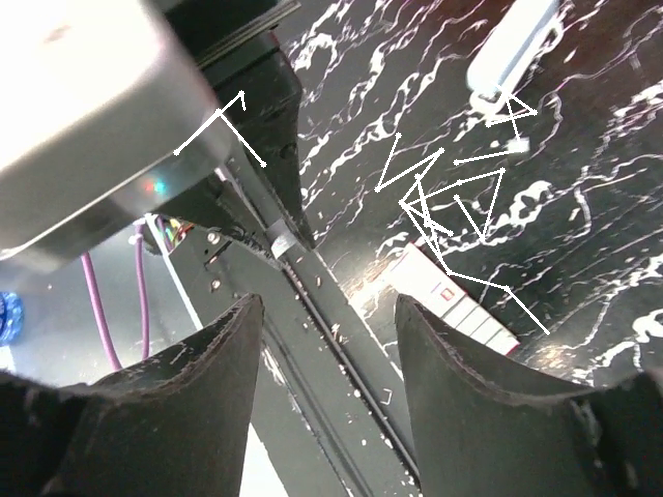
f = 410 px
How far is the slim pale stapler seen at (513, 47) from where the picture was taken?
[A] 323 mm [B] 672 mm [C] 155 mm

A

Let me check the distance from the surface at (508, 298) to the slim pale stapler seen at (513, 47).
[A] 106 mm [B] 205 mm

B

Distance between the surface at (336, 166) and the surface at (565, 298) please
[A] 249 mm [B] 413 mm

A

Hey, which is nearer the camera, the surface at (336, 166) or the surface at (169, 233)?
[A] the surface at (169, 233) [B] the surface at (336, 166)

B

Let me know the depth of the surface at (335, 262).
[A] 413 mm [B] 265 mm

A

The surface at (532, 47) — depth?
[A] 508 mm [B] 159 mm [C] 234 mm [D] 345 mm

D

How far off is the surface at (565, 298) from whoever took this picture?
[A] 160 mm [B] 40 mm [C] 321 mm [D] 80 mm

C

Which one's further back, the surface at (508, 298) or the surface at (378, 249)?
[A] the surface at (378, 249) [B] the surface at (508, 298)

A

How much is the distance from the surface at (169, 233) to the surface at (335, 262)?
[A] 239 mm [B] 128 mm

A

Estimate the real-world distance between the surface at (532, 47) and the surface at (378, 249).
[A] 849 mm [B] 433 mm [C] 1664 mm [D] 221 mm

D

